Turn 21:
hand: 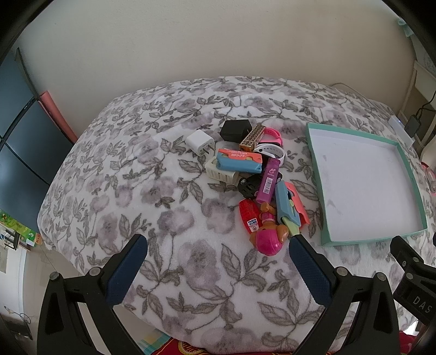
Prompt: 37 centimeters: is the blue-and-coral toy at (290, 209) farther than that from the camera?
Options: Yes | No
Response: No

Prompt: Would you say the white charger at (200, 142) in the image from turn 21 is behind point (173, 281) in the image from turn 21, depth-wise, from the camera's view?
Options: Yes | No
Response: Yes

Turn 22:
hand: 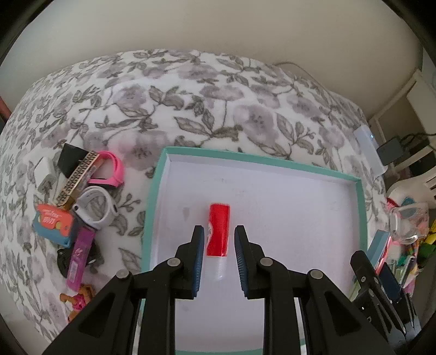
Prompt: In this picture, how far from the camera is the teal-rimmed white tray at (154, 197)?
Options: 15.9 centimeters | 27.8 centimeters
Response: 15.9 centimeters

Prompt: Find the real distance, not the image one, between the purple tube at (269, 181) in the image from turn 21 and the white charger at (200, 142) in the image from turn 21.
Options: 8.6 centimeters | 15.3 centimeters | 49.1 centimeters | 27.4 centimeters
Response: 15.3 centimeters

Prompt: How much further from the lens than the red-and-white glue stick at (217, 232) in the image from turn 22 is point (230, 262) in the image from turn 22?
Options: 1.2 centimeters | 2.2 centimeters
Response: 2.2 centimeters

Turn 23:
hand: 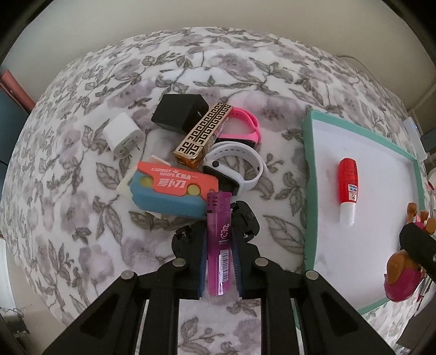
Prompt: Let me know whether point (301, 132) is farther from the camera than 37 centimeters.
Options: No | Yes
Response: No

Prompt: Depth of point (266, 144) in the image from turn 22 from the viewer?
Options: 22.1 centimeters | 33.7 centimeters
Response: 22.1 centimeters

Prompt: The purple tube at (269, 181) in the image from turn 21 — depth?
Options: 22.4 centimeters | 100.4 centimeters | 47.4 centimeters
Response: 22.4 centimeters

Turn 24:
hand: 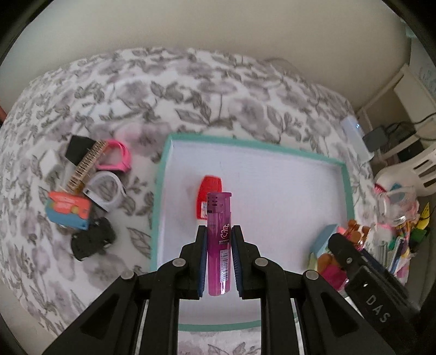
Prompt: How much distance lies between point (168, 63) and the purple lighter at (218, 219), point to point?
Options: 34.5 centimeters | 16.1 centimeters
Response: 34.5 centimeters

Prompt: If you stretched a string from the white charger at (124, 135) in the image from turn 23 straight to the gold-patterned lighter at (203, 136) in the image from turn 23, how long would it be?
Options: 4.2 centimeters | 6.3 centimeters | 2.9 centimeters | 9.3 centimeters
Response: 9.3 centimeters

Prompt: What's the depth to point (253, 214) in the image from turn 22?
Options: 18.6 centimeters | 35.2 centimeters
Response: 18.6 centimeters

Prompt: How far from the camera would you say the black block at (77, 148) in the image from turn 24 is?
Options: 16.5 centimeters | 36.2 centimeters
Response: 16.5 centimeters

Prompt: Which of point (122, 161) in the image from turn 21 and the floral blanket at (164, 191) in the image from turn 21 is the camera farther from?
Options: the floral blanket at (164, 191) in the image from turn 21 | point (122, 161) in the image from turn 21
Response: point (122, 161) in the image from turn 21

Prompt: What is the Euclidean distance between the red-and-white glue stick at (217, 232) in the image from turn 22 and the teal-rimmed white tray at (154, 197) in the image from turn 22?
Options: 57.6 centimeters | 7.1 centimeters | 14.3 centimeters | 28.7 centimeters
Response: 7.1 centimeters

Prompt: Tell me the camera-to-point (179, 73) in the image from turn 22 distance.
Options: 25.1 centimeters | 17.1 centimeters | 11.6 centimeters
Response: 25.1 centimeters

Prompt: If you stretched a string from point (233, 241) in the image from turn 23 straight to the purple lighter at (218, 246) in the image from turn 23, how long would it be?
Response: 1.4 centimeters

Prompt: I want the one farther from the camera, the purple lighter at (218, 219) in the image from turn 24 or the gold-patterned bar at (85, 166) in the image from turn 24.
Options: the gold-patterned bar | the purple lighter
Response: the gold-patterned bar

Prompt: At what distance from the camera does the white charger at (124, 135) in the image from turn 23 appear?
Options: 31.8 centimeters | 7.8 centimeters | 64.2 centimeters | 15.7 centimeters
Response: 15.7 centimeters

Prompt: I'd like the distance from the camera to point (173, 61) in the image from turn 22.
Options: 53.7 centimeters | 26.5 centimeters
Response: 26.5 centimeters

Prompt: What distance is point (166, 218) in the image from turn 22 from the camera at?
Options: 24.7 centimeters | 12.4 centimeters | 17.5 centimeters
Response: 17.5 centimeters

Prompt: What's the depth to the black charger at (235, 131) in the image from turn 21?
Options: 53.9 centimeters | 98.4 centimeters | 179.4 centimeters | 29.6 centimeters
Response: 29.6 centimeters

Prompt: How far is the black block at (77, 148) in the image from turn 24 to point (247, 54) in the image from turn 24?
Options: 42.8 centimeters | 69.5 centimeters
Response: 42.8 centimeters

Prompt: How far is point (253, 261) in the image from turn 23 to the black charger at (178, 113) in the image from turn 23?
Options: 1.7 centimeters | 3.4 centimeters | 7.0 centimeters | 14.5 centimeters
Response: 14.5 centimeters

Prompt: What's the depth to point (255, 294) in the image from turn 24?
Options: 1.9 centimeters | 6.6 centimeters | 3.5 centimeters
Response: 6.6 centimeters

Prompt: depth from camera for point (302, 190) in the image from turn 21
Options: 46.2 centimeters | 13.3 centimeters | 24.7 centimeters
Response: 24.7 centimeters

